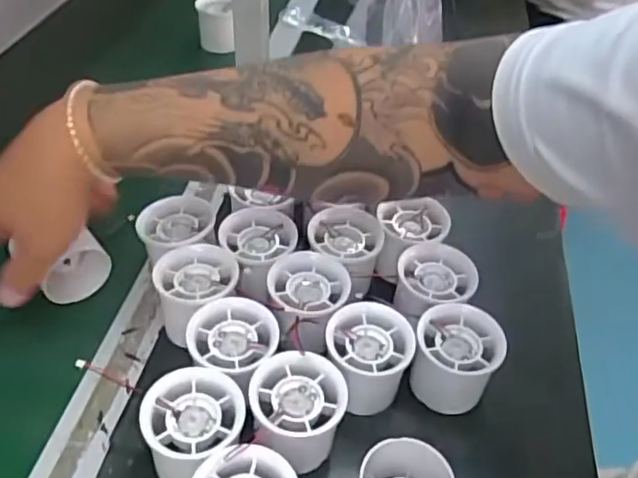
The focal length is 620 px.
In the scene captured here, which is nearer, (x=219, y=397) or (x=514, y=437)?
(x=219, y=397)

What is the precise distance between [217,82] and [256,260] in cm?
13.5

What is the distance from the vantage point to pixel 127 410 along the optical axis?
402 mm

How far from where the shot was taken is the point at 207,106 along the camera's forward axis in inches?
13.85

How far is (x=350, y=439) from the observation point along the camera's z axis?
40.1 cm

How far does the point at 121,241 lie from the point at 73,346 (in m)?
0.116

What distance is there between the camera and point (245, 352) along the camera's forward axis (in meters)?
0.389

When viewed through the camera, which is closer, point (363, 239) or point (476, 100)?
point (476, 100)

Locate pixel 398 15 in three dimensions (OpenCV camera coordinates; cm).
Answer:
(7.7, -21.7, 60.5)

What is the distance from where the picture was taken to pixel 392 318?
411 mm

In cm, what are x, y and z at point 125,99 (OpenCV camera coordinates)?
(-11.0, -7.9, 35.3)

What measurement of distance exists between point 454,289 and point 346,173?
0.133m

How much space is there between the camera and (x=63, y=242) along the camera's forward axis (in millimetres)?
387

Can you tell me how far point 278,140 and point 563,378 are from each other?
27.2cm

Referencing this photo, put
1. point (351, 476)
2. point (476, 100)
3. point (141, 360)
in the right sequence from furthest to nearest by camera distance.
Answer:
point (141, 360)
point (351, 476)
point (476, 100)

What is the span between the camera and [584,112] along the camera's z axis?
0.968 ft

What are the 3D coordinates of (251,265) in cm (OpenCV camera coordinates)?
(-4.7, 1.8, 43.7)

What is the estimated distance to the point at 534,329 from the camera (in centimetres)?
46.9

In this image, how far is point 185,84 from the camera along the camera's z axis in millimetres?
360

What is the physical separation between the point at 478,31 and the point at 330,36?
0.533 meters

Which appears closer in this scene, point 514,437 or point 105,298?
point 514,437

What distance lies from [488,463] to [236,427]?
6.58 inches

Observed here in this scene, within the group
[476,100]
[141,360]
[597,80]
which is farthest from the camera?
[141,360]
